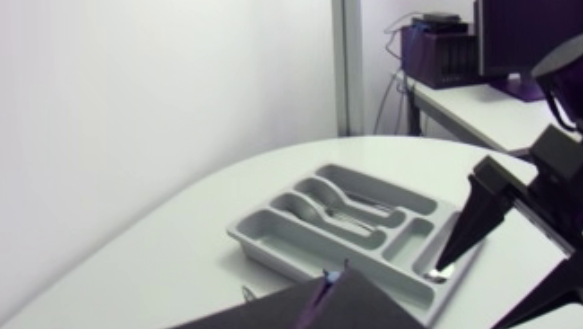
z offset pixel (305, 45) from pixel (556, 177) (millimeters): 1015
